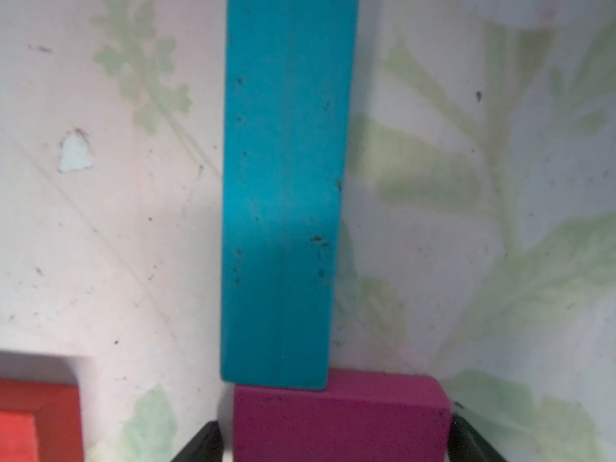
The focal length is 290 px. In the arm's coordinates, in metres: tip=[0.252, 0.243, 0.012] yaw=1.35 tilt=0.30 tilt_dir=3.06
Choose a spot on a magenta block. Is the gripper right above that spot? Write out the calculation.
Magenta block: pixel (361, 434)
Where the gripper would land: (325, 428)
Error right in the image ≈ 0.010 m
Error up in the image ≈ 0.008 m (as if seen from straight overhead; perspective puts the point's pixel below the landing spot)
Image right, in the arm's axes = (cos(yaw), sin(yaw)) = (cos(1.35), sin(1.35)) = (0.219, 0.976)
Image up, in the arm's axes = (-sin(yaw), cos(yaw)) = (-0.976, 0.219)
Move = error right * image right + error up * image up = 0.010 * (0.219, 0.976) + 0.008 * (-0.976, 0.219) = (-0.006, 0.012) m
New position = tip + move = (0.252, 0.243) + (-0.006, 0.012) = (0.246, 0.255) m
Length of the move = sqrt((-0.006)^2 + 0.012^2) = 0.013 m
Lined up (within 0.02 m)? 0.013 < 0.02, so yes
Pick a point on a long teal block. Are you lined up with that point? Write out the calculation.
Long teal block: pixel (289, 54)
Where the gripper would land: (325, 428)
Error right in the image ≈ -0.009 m
Error up in the image ≈ 0.097 m
Image right, in the arm's axes = (cos(yaw), sin(yaw)) = (cos(1.35), sin(1.35)) = (0.219, 0.976)
Image up, in the arm's axes = (-sin(yaw), cos(yaw)) = (-0.976, 0.219)
Move = error right * image right + error up * image up = -0.009 * (0.219, 0.976) + 0.097 * (-0.976, 0.219) = (-0.097, 0.012) m
New position = tip + move = (0.252, 0.243) + (-0.097, 0.012) = (0.155, 0.255) m
Length of the move = sqrt((-0.097)^2 + 0.012^2) = 0.098 m
Lined up (within 0.02 m)? 0.098 >= 0.02, so no
